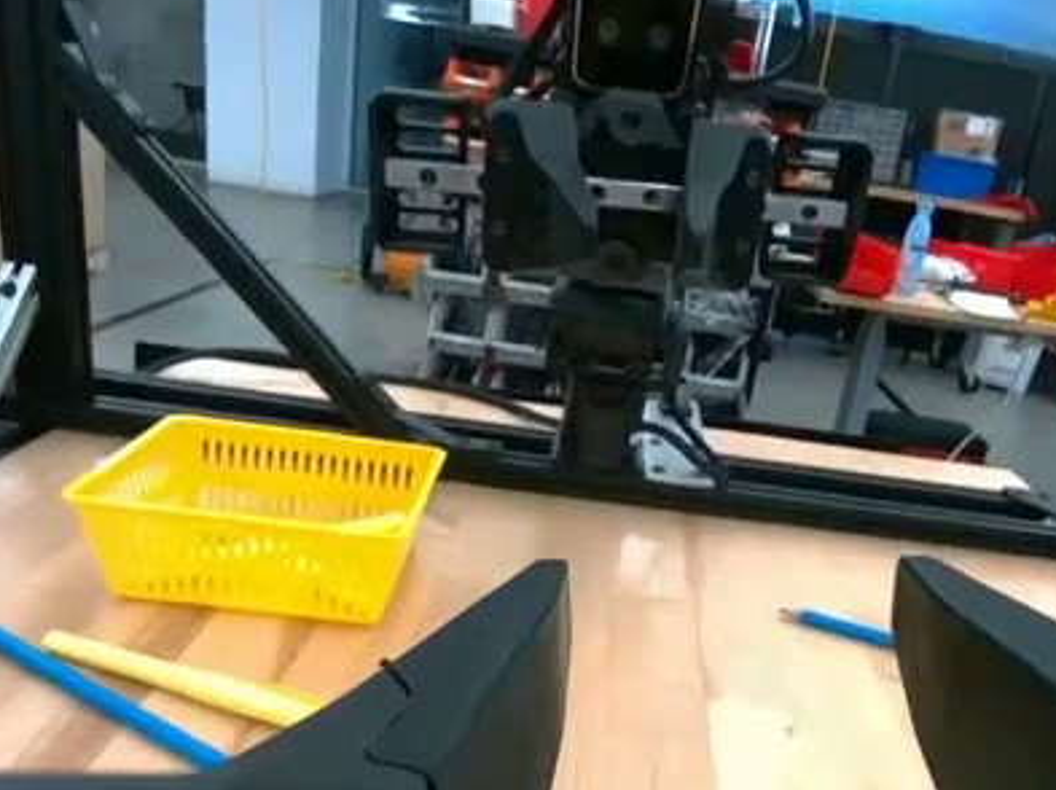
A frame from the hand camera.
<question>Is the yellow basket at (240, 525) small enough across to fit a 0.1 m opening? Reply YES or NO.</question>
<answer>NO.</answer>
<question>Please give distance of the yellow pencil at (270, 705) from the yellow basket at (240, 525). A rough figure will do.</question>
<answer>Approximately 0.08 m.</answer>
